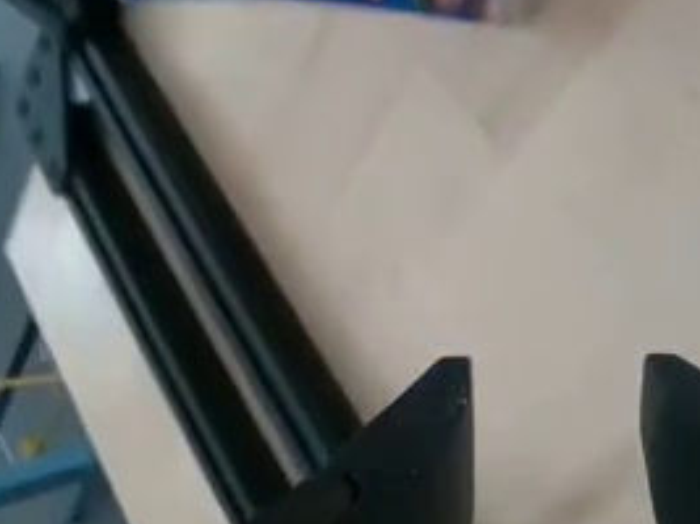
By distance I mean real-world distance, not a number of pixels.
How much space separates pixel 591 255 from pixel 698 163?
0.143 ft

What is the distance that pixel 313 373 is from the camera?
13.27 inches

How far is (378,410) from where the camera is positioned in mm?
325

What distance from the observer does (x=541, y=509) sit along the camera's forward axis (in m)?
0.27

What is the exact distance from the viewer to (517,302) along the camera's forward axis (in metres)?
0.26

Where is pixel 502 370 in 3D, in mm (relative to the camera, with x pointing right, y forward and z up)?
(50, 274, -35)

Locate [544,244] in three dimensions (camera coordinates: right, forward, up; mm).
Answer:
(59, 252, 5)

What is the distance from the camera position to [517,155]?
0.839 feet

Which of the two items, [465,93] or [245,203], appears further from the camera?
[245,203]

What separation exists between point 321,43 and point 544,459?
171 mm

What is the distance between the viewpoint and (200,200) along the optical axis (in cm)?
38.0

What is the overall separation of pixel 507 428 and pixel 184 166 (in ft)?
0.64

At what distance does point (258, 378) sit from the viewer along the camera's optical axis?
34.5 cm

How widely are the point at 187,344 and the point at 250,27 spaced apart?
0.458 ft

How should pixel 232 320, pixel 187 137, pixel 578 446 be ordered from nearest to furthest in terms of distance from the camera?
pixel 578 446 < pixel 232 320 < pixel 187 137

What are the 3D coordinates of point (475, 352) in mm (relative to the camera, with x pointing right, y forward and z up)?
(43, 282, -30)

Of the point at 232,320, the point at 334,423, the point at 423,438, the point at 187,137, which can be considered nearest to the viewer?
the point at 423,438

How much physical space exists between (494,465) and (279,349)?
0.10 meters

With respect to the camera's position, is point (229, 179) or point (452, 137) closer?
point (452, 137)

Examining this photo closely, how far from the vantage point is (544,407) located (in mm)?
262

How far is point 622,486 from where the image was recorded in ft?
0.80

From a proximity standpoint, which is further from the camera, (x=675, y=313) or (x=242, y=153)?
(x=242, y=153)

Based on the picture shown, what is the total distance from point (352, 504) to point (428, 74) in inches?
8.96
